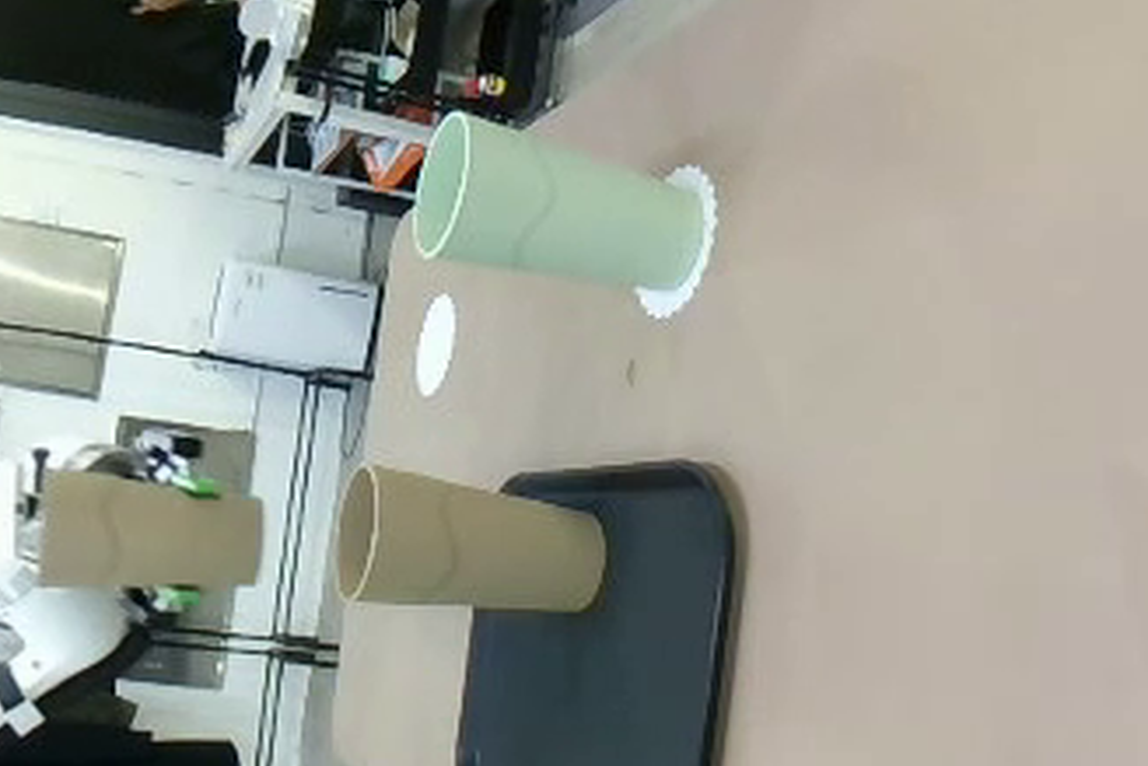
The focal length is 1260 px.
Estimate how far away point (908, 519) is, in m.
0.531
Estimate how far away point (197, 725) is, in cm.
463.5
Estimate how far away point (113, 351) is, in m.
4.523
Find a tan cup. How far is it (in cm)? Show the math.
Location: (418, 536)
Edge pixels: (337, 533), (603, 545)
Apparent size = √((603 - 337)² + (545 - 533)²) = 266 px
Physical size ≈ 17.0 cm
Distance = focal length × physical size / apparent size = 1260 × 17.0 / 266 = 80.5 cm
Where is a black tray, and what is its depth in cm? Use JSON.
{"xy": [589, 711], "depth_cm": 78.9}
